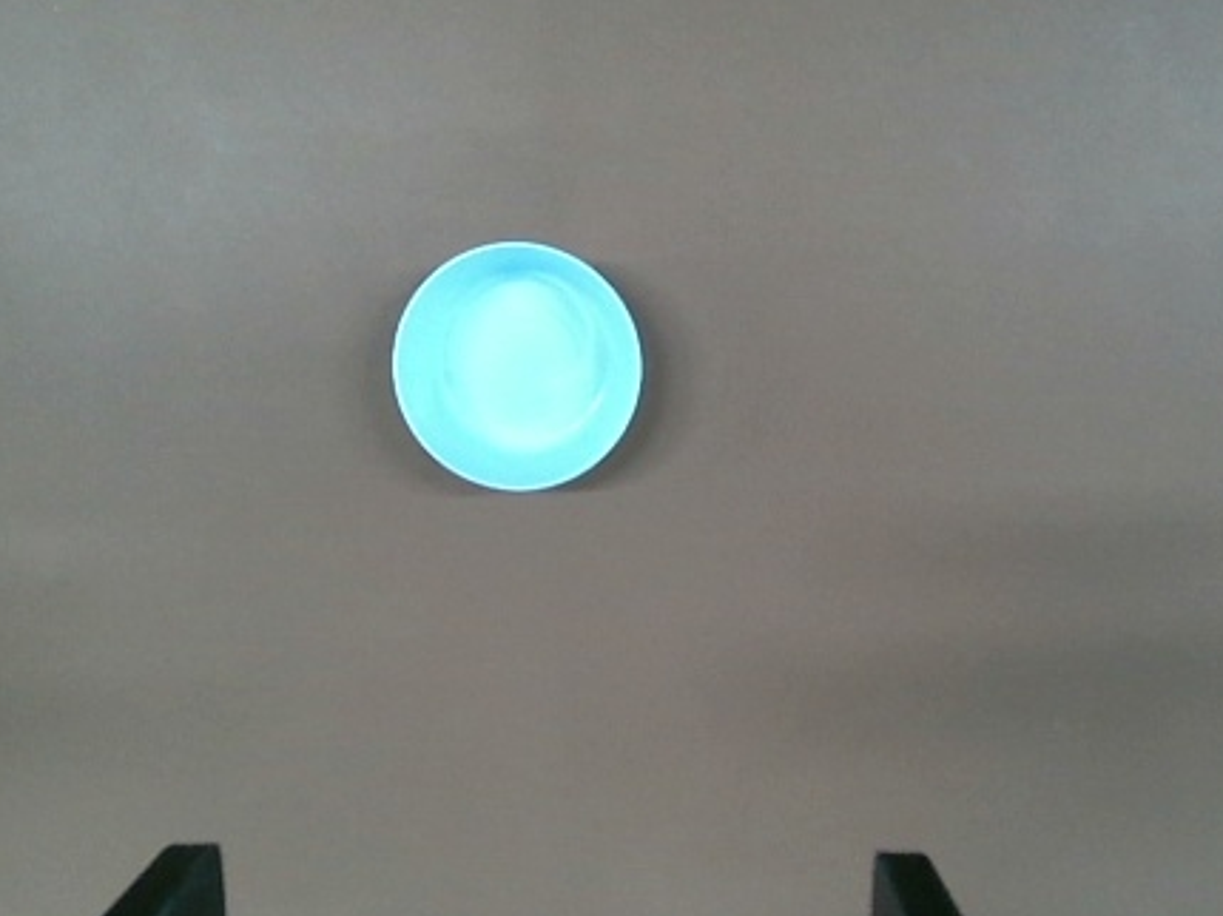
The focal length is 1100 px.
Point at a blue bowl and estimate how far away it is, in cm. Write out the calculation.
Location: (516, 354)
Endpoints: (393, 366), (641, 366)
Apparent size = 641 − 393 = 248 px
Real size ≈ 12.3 cm
Depth = focal length × real size / apparent size = 1100 × 12.3 / 248 = 54.6 cm
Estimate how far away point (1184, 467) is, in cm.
57.6
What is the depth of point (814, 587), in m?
0.587
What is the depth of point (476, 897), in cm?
61.5
